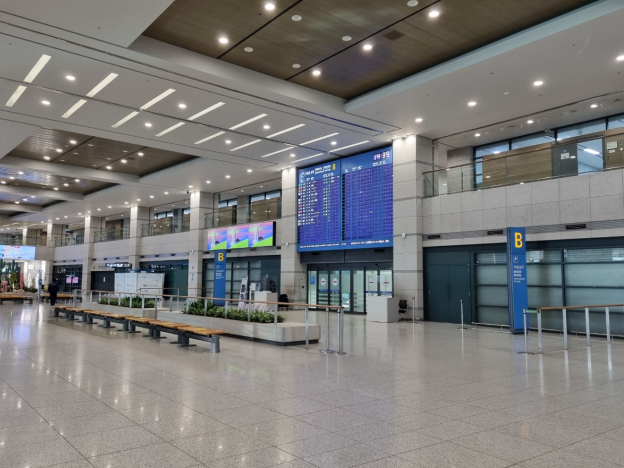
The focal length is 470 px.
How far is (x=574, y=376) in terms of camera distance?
7.08 metres

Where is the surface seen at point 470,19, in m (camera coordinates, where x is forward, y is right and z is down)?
(9.91, 3.33, -4.51)

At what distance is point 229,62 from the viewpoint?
12.0 m

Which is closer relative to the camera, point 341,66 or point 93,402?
point 93,402

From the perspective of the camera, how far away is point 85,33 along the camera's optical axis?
32.1 ft

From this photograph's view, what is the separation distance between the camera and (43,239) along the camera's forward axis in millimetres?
44170

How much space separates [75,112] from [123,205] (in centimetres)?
1930

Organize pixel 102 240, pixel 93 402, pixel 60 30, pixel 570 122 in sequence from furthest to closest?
pixel 102 240, pixel 570 122, pixel 60 30, pixel 93 402

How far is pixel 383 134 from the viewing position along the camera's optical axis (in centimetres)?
1687

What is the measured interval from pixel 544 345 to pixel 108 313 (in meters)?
12.1

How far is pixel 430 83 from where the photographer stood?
12361 millimetres

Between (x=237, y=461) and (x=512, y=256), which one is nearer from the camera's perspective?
(x=237, y=461)

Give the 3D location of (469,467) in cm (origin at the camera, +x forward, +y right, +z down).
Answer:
(355, 120, 178)

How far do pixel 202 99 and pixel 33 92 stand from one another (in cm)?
469

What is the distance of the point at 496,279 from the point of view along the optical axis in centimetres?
1521

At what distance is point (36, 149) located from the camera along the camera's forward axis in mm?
20232

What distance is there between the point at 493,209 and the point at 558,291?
314 cm

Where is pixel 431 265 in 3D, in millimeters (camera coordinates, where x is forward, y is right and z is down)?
(16916, 4312, 1139)

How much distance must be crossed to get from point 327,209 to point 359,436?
53.3ft

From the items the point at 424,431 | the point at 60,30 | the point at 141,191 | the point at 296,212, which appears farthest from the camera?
the point at 141,191

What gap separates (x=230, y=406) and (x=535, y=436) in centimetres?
312

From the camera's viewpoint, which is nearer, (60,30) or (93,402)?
(93,402)

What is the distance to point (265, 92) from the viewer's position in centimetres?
1290
